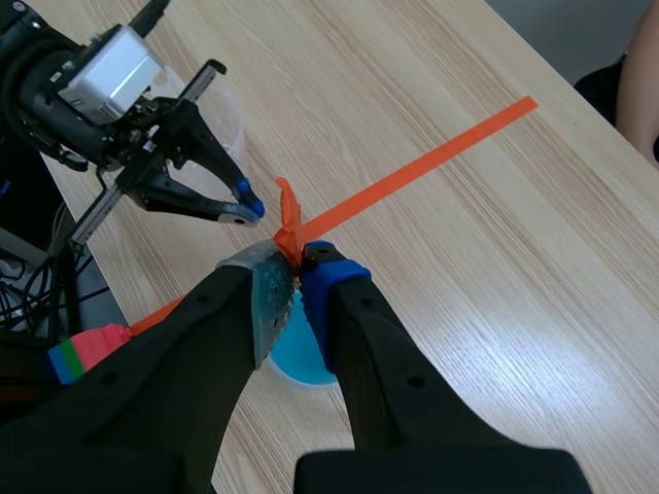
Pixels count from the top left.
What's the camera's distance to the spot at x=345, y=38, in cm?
~52.1 cm.
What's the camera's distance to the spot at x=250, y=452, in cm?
~35.3 cm.
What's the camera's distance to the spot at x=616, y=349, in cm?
~41.2 cm.
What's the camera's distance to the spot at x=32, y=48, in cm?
~22.5 cm.
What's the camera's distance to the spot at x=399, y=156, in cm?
~46.7 cm.
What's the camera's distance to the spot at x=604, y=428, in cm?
~38.5 cm.
